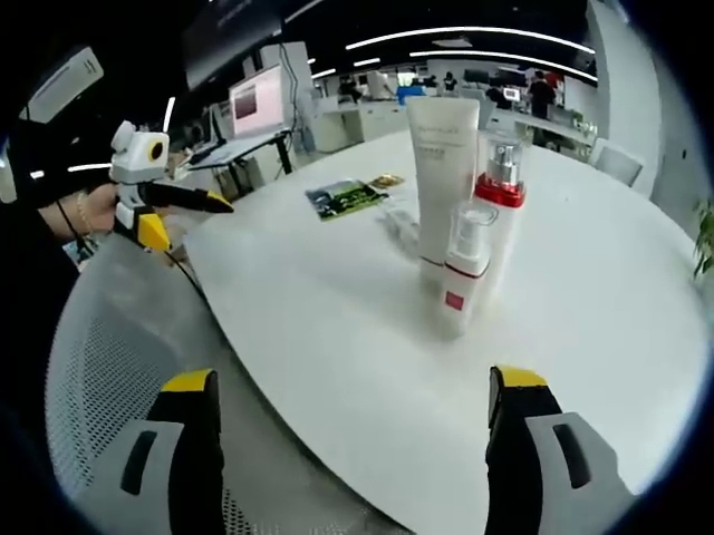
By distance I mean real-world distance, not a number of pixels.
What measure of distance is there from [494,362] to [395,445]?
0.110 meters

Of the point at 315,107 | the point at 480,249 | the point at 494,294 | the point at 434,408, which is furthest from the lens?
the point at 315,107

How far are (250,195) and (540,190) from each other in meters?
0.739

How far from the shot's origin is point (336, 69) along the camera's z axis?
3788 mm

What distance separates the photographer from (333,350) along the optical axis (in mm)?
213

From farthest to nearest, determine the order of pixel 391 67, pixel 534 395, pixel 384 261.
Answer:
1. pixel 391 67
2. pixel 384 261
3. pixel 534 395

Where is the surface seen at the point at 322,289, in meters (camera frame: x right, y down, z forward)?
(-0.036, 0.023, 0.275)

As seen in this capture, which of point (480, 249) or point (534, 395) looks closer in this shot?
point (534, 395)

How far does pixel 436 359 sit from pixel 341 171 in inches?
21.05

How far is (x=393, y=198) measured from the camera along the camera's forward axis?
418mm

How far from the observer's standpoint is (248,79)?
0.589m

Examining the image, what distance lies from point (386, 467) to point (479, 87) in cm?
572.7

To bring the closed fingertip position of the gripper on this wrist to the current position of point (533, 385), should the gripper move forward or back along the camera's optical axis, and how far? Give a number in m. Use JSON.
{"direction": "back", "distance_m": 0.060}

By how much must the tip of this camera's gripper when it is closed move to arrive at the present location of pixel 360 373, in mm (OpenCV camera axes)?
(-5, 35, 63)

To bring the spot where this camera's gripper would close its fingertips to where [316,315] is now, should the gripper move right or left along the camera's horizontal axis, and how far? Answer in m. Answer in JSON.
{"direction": "left", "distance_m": 0.051}

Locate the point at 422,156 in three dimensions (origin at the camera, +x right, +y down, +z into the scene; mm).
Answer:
(56, -92, 171)

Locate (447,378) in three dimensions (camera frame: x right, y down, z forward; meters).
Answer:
(0.079, 0.092, 0.172)

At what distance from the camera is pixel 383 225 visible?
357 mm

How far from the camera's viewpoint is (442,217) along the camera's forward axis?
7.54 inches

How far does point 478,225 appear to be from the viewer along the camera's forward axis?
126 mm

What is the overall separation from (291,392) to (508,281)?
258mm

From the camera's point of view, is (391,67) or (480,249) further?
(391,67)

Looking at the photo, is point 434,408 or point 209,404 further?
point 434,408

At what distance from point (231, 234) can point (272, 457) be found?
1.347 feet

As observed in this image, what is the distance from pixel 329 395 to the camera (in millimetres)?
180

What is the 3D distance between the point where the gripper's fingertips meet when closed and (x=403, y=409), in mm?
70

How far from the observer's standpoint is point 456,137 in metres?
0.143
